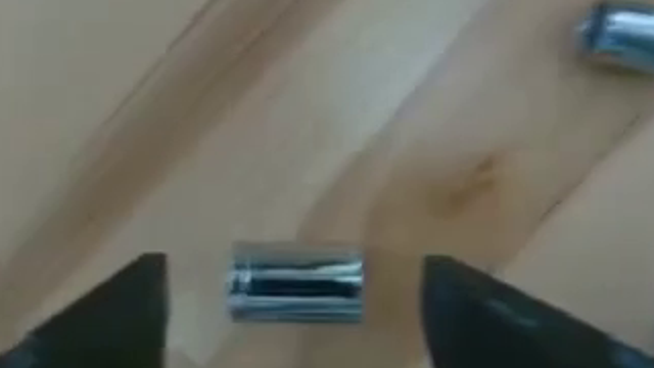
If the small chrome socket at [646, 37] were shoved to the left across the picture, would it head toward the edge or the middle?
the middle
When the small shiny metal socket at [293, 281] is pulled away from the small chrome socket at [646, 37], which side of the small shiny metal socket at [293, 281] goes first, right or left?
left
